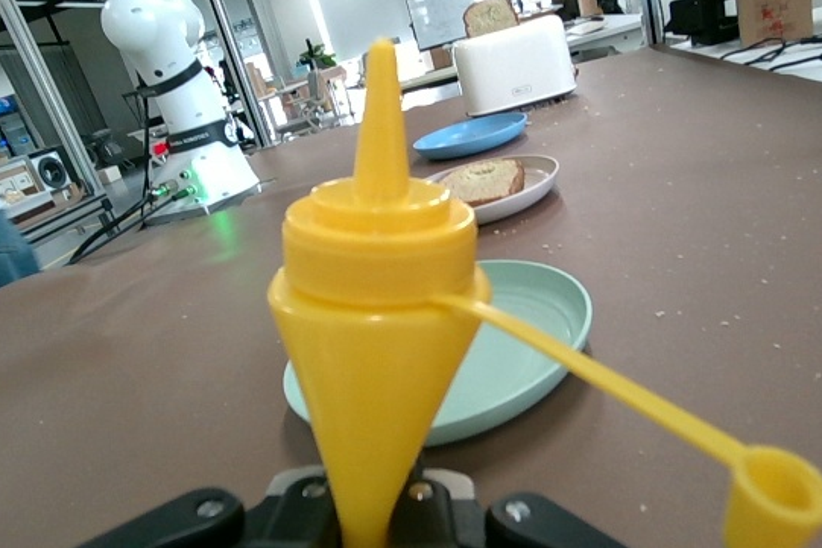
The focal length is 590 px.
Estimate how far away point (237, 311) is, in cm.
57.6
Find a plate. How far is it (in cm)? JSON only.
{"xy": [503, 377], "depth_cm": 34.7}
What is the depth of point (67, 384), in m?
0.52
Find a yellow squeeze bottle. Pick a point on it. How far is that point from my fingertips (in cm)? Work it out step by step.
Where the fingertips would meet: at (386, 448), depth ≈ 16.4 cm
Yellow squeeze bottle: at (379, 243), depth ≈ 10.0 cm
Ahead = object depth − fingertip depth = 10.0 − 16.4 = -6.4 cm
Right of the fingertips ≈ 0.3 cm
Down from the fingertips ≈ -5.8 cm
Straight-line distance = √(ahead² + right² + down²) = √((-6.4)² + 0.3² + (-5.8)²) = 8.6 cm
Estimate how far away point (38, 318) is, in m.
0.73
